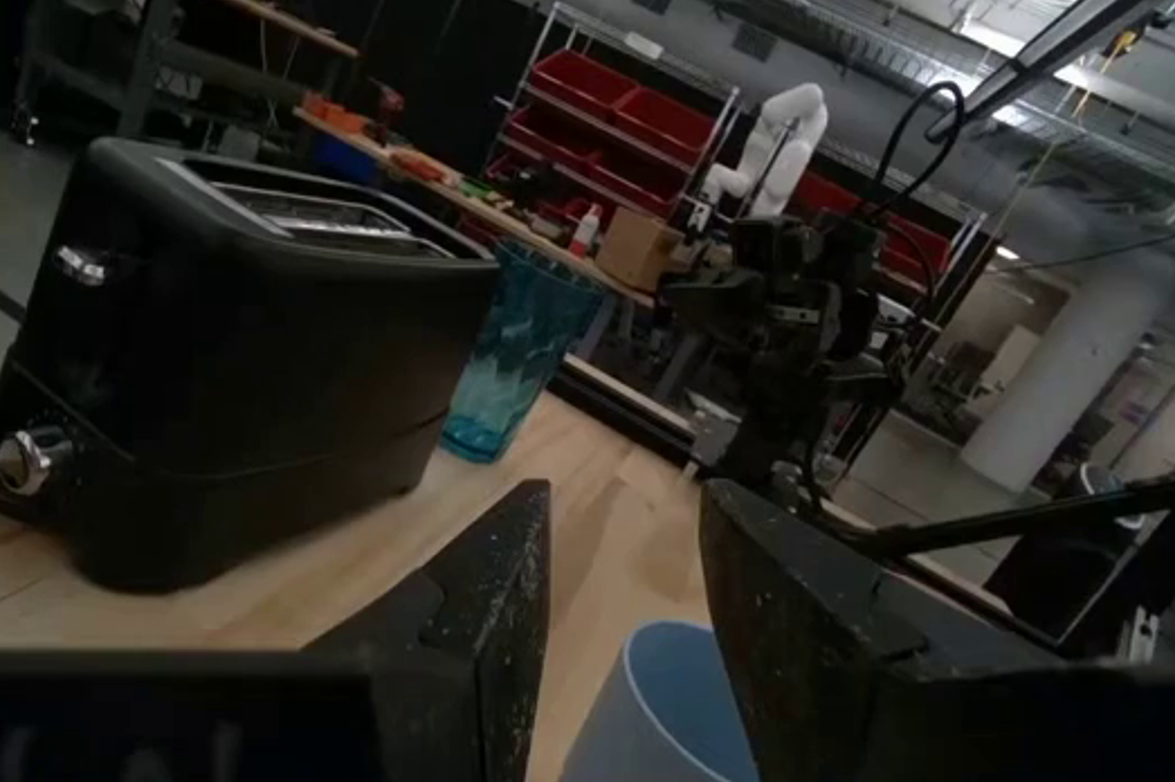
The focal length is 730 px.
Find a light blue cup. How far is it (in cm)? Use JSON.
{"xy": [663, 733], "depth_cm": 22.1}
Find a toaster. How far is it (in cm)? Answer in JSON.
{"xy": [239, 353], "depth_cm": 28.2}
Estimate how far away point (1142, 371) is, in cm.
486.4
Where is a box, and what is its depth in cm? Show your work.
Position in the image: (634, 259)
Opposite edges: (622, 282), (652, 218)
Apparent size = √((652 − 622)² + (282 − 218)²) = 71 px
True size ≈ 25.9 cm
Distance from the camera = focal length × true size ÷ apparent size = 730 × 25.9 ÷ 71 = 266.3 cm
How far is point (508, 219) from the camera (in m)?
2.90
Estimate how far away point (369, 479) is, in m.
0.41
